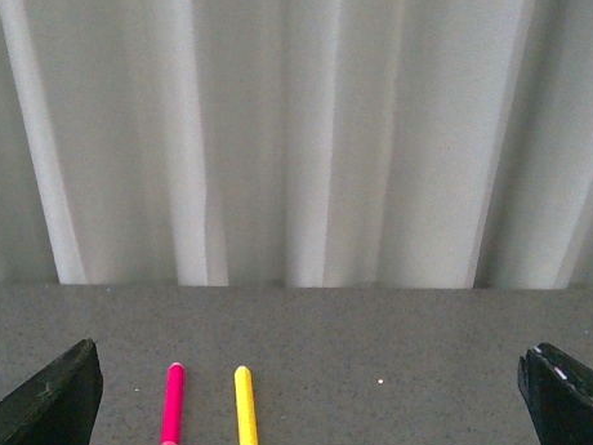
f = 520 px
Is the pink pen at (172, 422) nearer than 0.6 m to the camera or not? yes
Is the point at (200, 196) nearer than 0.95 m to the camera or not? yes
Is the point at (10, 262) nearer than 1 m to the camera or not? yes
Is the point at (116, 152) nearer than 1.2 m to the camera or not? yes
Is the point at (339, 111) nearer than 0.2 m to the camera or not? no
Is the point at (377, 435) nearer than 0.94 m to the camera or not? yes
